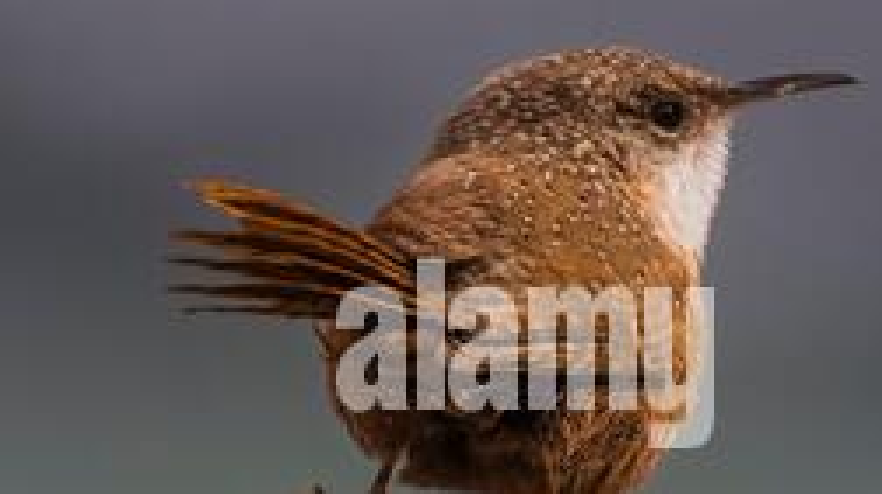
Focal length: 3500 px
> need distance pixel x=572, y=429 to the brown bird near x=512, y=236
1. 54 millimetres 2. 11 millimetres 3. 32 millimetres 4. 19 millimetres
3
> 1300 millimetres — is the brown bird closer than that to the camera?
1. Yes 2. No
1
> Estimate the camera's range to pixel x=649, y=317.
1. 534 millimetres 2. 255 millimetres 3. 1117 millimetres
1
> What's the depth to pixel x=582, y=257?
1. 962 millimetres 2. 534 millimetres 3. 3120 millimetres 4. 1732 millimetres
2
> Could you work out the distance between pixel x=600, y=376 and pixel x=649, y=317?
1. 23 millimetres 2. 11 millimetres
1
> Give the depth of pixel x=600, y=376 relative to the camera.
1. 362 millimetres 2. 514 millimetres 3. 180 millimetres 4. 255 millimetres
2
